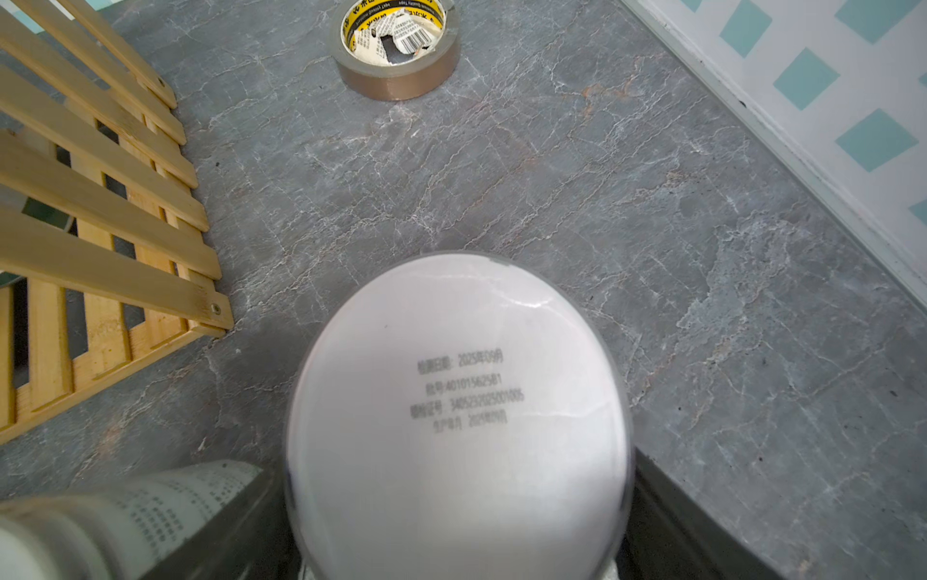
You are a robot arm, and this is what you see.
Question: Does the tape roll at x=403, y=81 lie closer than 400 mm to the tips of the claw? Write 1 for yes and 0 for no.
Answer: 1

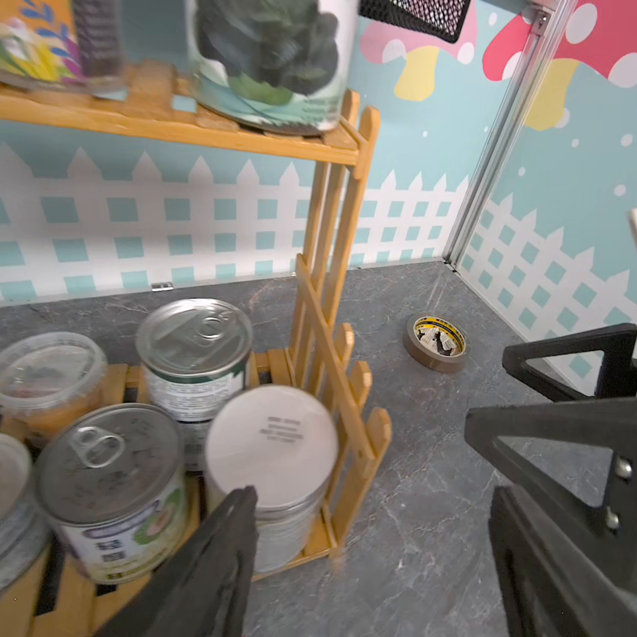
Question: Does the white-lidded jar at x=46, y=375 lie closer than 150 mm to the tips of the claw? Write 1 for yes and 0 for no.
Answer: 0

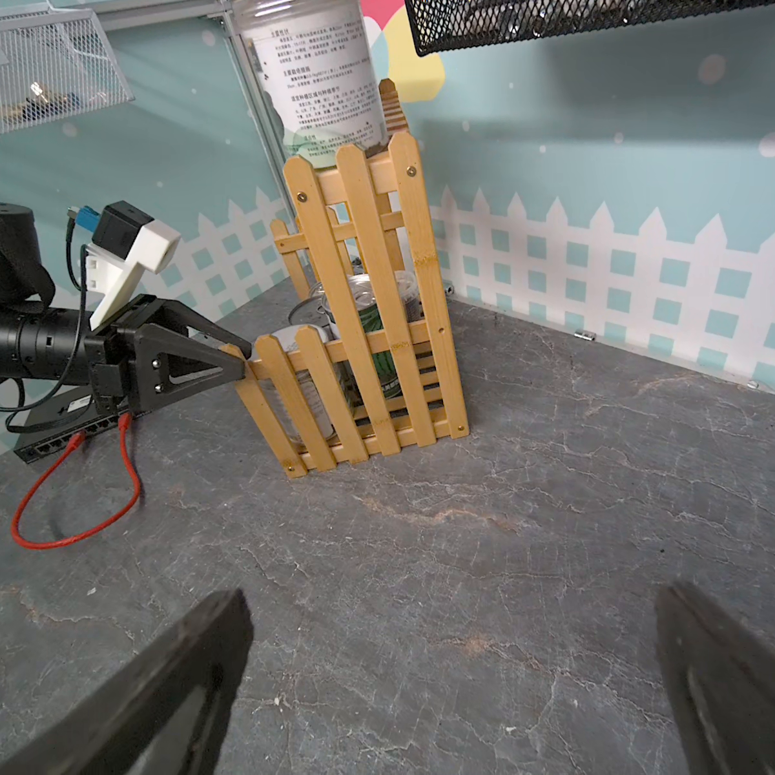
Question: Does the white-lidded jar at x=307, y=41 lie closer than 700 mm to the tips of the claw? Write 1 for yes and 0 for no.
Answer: 1

